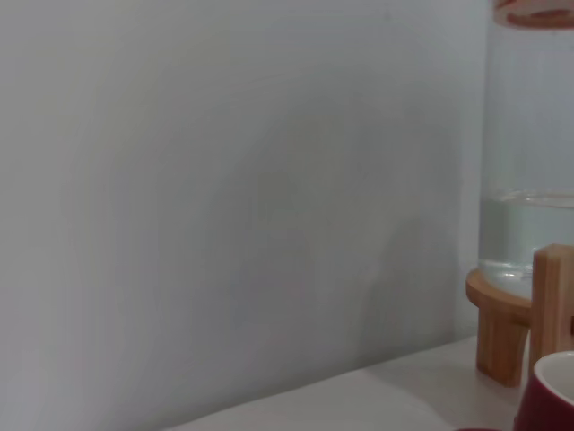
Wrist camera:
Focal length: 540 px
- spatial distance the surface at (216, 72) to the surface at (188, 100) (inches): 1.1
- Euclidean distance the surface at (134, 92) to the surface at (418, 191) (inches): 10.6
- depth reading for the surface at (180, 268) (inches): 15.4
